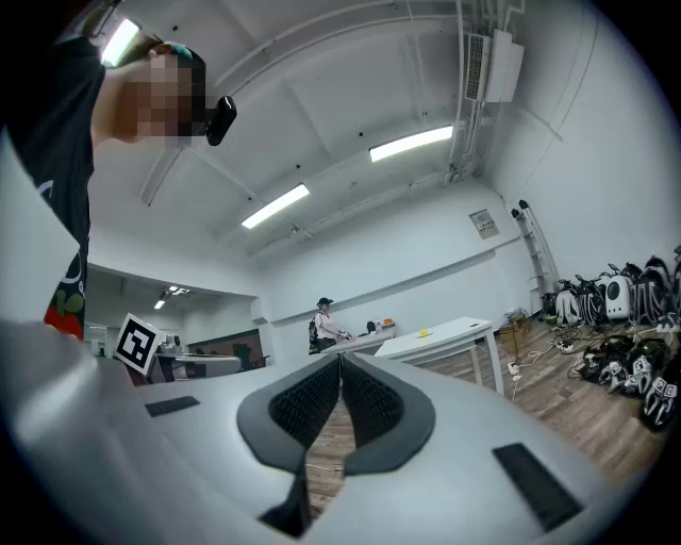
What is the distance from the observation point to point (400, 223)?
2952 millimetres

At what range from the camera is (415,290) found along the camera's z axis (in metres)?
2.731

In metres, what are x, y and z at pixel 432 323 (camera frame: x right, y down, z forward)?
(1.587, 0.878, 2.521)

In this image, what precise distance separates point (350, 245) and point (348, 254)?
20.5 cm

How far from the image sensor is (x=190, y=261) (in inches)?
86.07

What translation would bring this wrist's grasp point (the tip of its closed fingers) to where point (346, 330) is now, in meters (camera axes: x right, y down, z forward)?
(0.105, 1.075, 2.927)

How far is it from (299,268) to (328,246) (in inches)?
32.53

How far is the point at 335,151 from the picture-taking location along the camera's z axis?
2101 mm

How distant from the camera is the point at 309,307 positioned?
329.5 centimetres

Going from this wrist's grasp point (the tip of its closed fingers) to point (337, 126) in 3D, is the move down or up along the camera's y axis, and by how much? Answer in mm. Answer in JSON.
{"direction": "up", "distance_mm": 2035}

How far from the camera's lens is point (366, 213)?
10.635 ft

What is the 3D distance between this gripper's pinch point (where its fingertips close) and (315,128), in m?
2.435

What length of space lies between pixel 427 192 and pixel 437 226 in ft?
2.635

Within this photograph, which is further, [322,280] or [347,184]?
[322,280]

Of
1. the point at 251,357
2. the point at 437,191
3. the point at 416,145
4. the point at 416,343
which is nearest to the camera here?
the point at 416,343

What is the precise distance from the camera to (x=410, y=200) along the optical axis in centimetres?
296.3

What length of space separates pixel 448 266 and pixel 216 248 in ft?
14.731

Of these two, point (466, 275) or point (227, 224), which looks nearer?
point (466, 275)

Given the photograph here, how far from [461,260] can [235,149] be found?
3.883 m

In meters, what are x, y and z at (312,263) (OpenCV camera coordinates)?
(-0.631, -0.200, 3.457)

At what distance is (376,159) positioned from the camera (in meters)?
1.810

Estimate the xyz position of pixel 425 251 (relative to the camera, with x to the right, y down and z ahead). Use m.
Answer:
(1.508, -0.377, 2.699)

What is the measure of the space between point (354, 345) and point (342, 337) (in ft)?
2.130

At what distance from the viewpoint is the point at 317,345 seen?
248.8cm

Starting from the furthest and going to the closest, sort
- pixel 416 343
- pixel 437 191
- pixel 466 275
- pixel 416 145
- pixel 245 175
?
pixel 437 191
pixel 466 275
pixel 245 175
pixel 416 145
pixel 416 343

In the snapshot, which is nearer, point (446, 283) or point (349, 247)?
point (446, 283)

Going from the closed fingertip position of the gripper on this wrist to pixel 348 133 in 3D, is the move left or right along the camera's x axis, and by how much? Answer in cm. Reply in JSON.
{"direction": "right", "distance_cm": 10.8}
